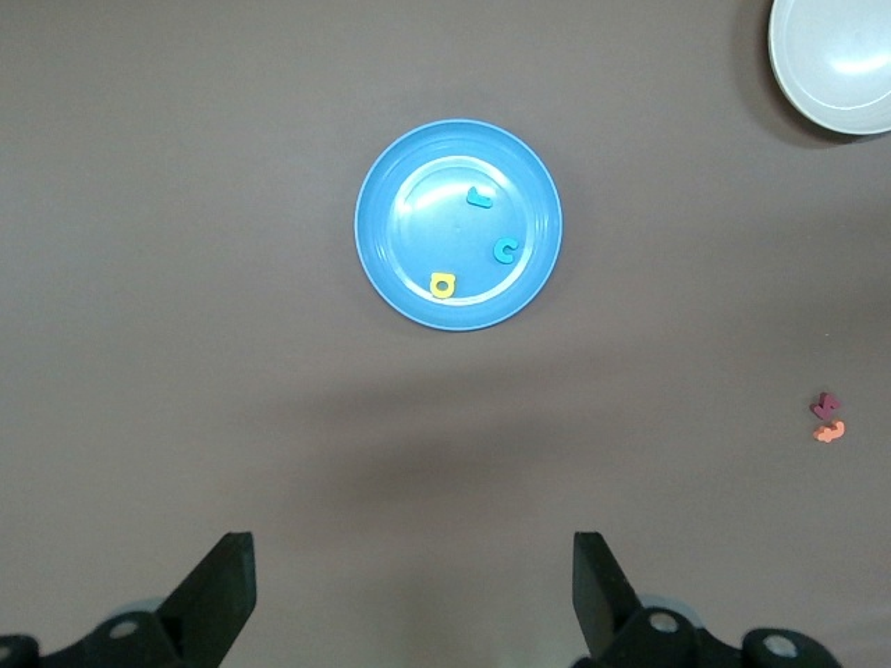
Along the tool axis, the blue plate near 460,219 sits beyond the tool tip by 38.1 centimeters.
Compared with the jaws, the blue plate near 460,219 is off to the right.
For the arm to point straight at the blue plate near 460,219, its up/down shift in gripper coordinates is 14.8 centimeters up.
